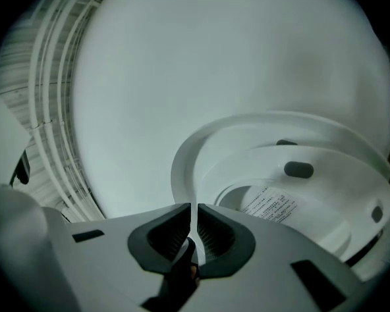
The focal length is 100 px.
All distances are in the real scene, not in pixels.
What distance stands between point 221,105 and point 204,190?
184 millimetres

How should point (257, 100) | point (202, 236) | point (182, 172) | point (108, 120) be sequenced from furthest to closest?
point (108, 120)
point (182, 172)
point (257, 100)
point (202, 236)

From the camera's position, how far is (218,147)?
0.617 feet

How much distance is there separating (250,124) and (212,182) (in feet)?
0.442

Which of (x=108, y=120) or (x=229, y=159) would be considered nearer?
(x=229, y=159)

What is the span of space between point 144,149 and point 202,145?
184mm

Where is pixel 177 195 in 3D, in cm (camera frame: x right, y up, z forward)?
(-4.2, -9.7, 23.5)

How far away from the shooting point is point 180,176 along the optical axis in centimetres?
22.7

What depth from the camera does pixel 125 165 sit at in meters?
0.342

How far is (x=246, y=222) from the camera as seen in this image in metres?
0.062

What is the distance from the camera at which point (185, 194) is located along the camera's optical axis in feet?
0.781

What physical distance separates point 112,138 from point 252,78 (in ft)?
1.618

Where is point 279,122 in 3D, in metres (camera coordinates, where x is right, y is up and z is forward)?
(0.124, 0.050, 0.116)

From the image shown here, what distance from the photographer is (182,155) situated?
207 millimetres

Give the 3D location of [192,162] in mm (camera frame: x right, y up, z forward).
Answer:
(-5, -15, 215)

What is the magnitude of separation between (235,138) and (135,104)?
0.282m

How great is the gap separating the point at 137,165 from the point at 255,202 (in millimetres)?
350

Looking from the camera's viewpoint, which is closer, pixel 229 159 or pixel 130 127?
pixel 229 159

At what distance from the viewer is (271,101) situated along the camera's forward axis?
139 millimetres

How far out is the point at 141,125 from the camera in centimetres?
26.1

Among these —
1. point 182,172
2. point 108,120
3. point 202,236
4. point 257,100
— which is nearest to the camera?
point 202,236

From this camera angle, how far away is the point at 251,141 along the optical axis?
153 mm

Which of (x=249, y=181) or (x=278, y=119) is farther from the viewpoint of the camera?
(x=249, y=181)
